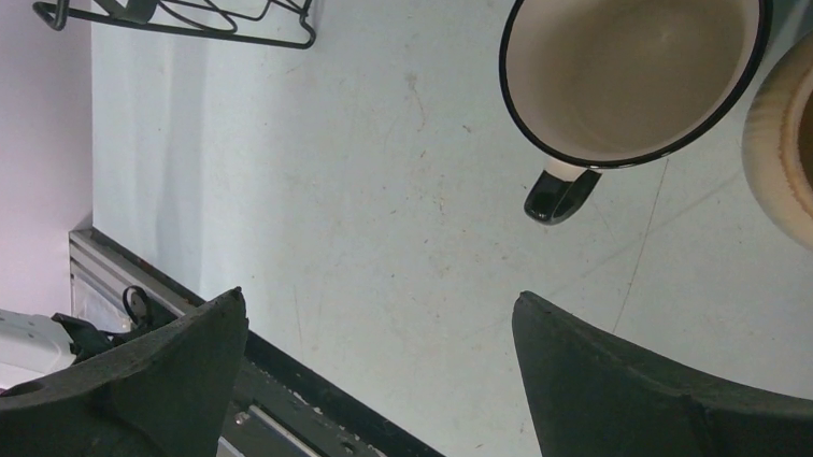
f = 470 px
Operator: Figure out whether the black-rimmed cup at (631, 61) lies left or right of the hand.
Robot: Right
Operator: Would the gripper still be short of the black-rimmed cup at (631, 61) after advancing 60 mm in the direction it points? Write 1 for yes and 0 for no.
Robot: 1
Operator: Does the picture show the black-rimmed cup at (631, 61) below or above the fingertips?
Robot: Above
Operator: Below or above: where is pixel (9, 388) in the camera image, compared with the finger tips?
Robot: Below
